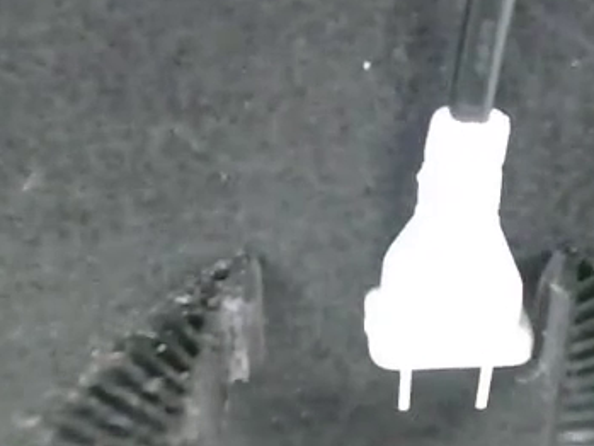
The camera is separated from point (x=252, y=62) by 4.0 in.
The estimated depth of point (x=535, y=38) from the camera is 4.0 in.
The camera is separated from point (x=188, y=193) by 4.4 in.
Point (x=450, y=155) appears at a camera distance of 4.1 in.
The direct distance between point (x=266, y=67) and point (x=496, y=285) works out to 1.8 in.
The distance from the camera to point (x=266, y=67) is 4.0 in.
